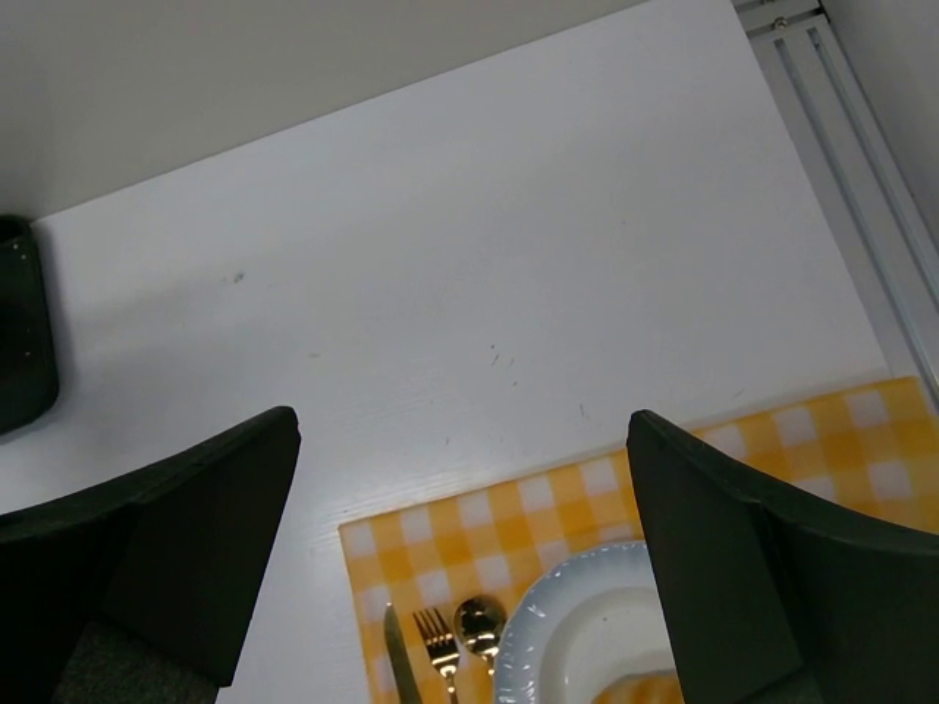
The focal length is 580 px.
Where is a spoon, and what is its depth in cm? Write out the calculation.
Pixel: (480, 615)
Edges: (454, 627), (499, 638)
Apparent size = √((499 - 454)² + (638 - 627)²) = 46 px
True size ≈ 3.6 cm
Depth = focal length · true size / apparent size = 580 · 3.6 / 46 = 45.4 cm
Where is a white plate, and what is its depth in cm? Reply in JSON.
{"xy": [584, 629], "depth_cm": 42.5}
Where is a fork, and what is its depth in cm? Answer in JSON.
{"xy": [435, 631], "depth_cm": 45.2}
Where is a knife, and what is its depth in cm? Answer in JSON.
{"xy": [402, 673], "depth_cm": 45.2}
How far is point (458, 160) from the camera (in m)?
0.542
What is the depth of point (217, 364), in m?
0.550
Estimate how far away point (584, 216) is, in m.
0.507
